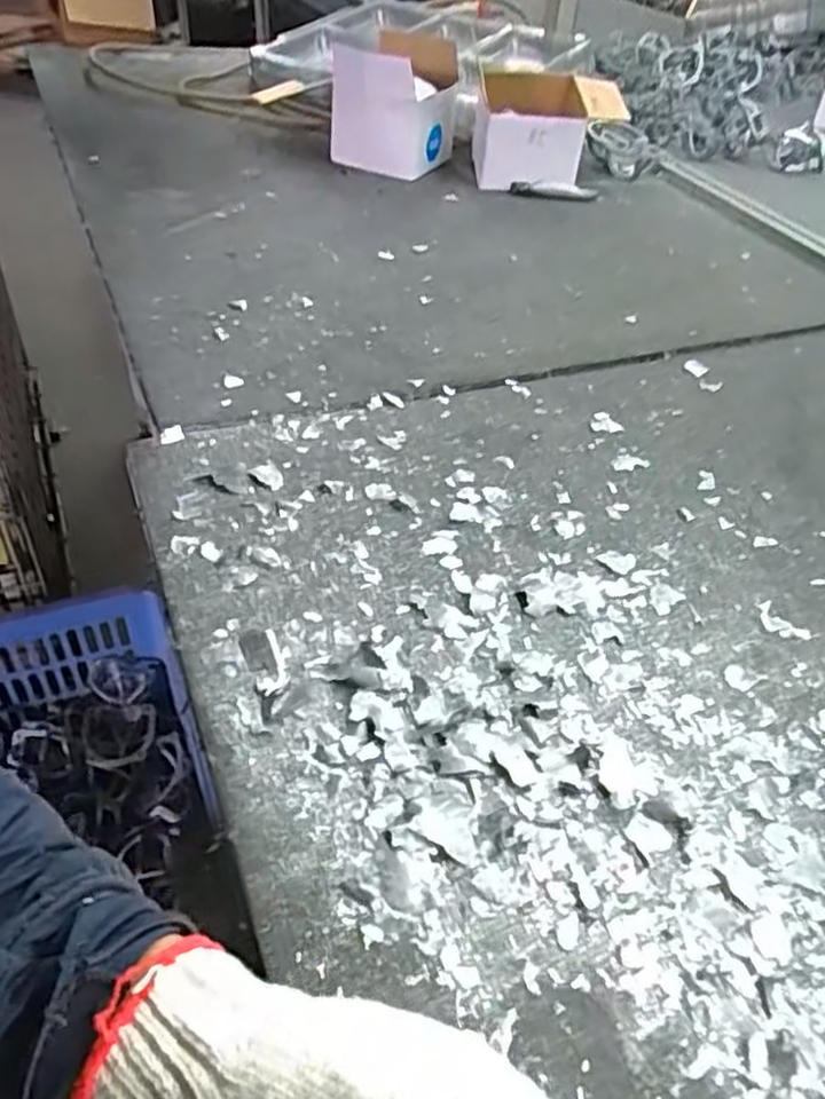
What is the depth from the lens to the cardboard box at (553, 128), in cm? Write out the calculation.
Edge pixels: (474, 118), (629, 118)
Physical span across the line of sight ≈ 20.7 cm
Span in pixels = 629 - 474 = 155 px
Focal length ≈ 800 px
Distance from the camera = focal length * physical span / span in pixels = 800 * 20.7 / 155 = 106.8 cm
